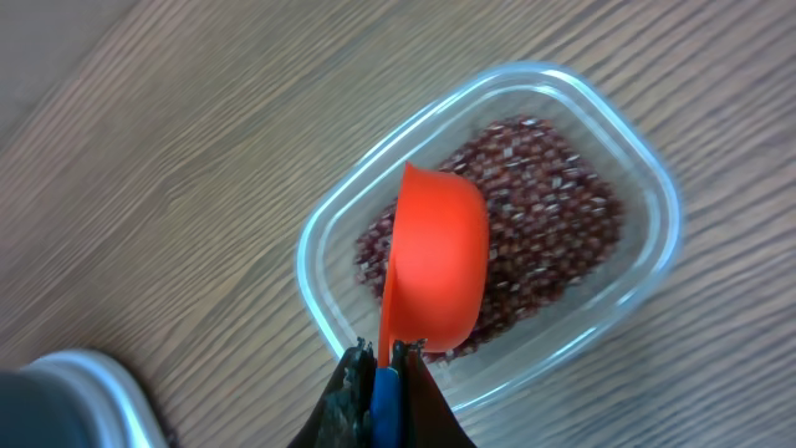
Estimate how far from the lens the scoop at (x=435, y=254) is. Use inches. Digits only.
4.4
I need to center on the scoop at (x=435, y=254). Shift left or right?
right
